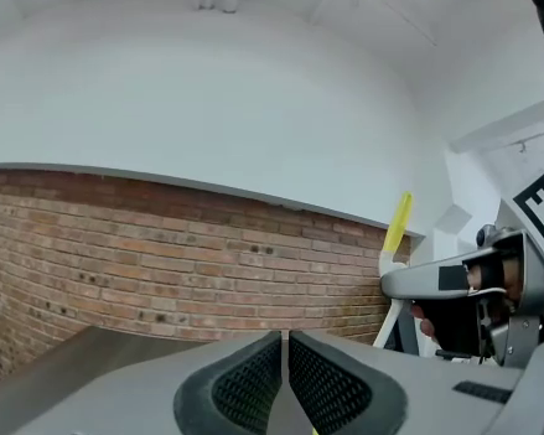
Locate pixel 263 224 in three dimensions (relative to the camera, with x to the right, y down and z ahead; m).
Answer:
(-0.042, 0.035, 0.895)

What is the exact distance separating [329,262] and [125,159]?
1.060 metres

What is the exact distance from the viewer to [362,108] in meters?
1.091

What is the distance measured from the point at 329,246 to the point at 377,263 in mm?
394

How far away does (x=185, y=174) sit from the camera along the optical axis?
2.293ft

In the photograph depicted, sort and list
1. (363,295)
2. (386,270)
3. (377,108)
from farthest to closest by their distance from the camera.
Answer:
(377,108) > (363,295) > (386,270)

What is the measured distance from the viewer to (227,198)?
0.869 meters

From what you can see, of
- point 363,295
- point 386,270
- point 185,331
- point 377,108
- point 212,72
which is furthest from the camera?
point 377,108

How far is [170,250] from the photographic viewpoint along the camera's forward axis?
748 mm

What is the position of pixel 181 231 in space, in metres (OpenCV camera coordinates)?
(-0.398, 0.054, 0.780)

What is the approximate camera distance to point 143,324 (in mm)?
638

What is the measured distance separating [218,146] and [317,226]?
2.038 ft

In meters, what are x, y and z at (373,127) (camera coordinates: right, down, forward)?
(0.655, -0.613, 1.083)

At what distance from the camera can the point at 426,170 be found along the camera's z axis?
1.153 meters

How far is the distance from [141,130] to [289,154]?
2.130 feet

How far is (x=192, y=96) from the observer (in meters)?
0.771

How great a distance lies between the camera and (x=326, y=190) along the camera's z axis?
87.3cm

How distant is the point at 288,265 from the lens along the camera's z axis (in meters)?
0.887

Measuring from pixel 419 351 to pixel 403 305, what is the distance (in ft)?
4.284

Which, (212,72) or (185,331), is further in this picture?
(212,72)

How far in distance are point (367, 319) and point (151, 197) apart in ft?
4.421

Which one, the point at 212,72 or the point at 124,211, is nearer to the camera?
the point at 124,211

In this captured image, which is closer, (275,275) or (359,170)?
(275,275)
